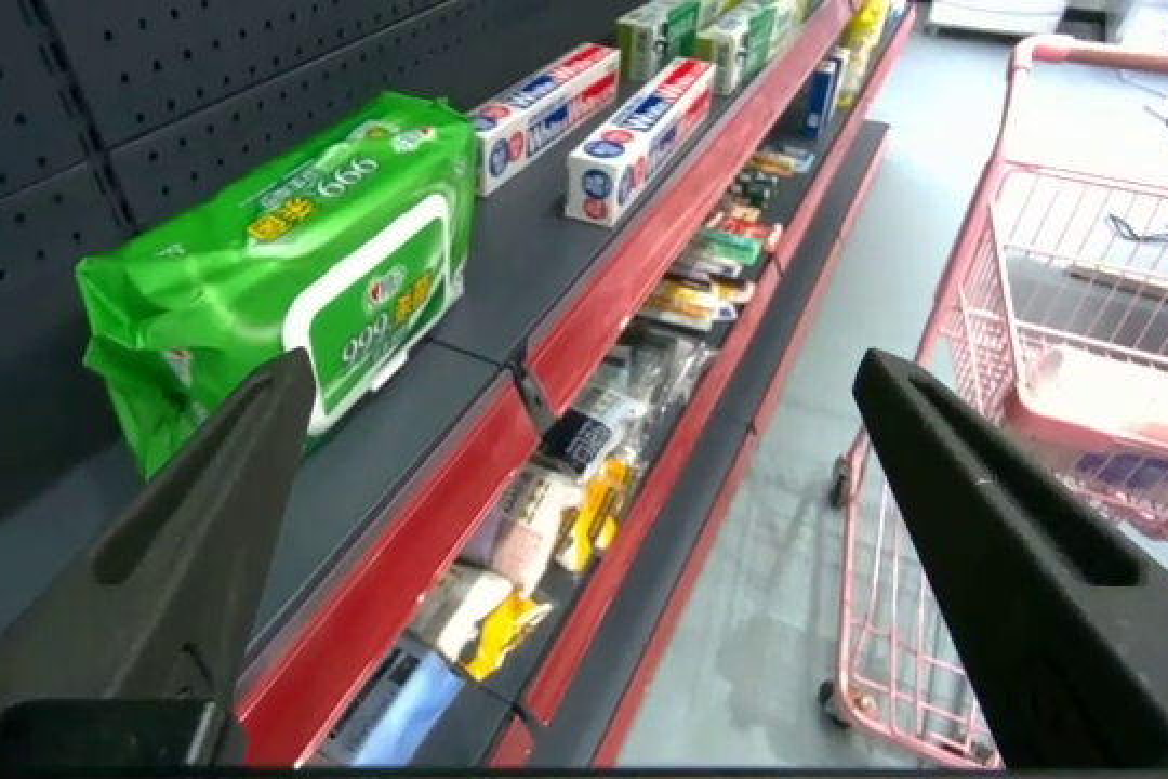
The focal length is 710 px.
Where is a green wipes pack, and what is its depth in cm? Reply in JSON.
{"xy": [312, 262], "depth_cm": 27.5}
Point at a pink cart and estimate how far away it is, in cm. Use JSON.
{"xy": [1138, 399], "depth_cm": 62.4}
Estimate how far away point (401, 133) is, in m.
0.343
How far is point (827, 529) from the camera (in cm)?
140.0
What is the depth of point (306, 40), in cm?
60.4
